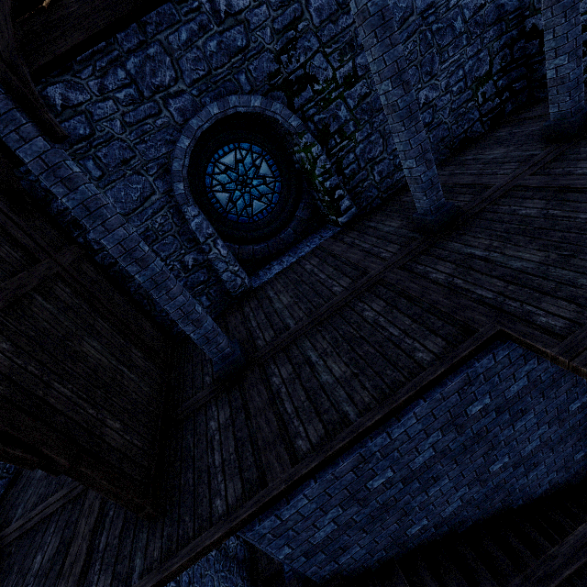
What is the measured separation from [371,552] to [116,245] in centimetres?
549

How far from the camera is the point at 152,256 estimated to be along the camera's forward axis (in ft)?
14.0

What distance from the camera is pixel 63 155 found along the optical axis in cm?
357

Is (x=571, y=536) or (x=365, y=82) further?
(x=365, y=82)

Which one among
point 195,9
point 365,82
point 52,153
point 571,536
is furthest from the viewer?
point 365,82

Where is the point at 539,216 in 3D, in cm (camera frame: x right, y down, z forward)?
(375, -117, 446)

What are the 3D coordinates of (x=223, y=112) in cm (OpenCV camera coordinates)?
(-145, -376, 609)

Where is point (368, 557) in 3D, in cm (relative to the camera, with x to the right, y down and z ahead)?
(104, 367, 408)

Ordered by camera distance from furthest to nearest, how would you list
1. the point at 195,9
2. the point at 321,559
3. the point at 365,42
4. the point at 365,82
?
1. the point at 365,82
2. the point at 195,9
3. the point at 365,42
4. the point at 321,559

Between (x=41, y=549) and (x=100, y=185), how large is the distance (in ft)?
20.4

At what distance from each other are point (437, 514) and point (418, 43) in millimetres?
9452

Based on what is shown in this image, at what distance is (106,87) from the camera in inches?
216

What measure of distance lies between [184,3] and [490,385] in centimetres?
801

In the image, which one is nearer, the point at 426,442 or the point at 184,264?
the point at 426,442

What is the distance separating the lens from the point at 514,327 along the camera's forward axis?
3.25 metres

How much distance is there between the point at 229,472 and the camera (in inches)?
146

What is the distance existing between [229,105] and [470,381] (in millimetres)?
6536

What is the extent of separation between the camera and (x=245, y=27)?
5.79 metres

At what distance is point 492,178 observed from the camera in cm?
594

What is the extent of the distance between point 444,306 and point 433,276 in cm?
79

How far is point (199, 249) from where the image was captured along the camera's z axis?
23.0 ft

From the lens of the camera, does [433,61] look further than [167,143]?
Yes

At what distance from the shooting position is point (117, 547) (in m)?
3.71
